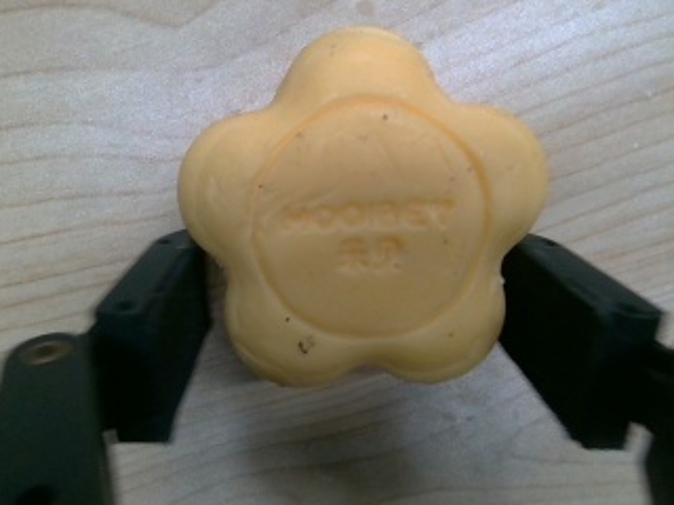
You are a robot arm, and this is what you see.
Taking the flower-shaped soap @ [363, 207] as the closer one, how much farther is the spot at pixel [146, 163]? Round it.
Answer: 0.04 m
So how far is the flower-shaped soap @ [363, 207] from the spot at pixel [146, 163]? Round it.
Answer: 0.06 m
Tell me how far into the scene the spot at pixel [403, 203] sits, measured from the camera. Round it.
Answer: 0.07 m
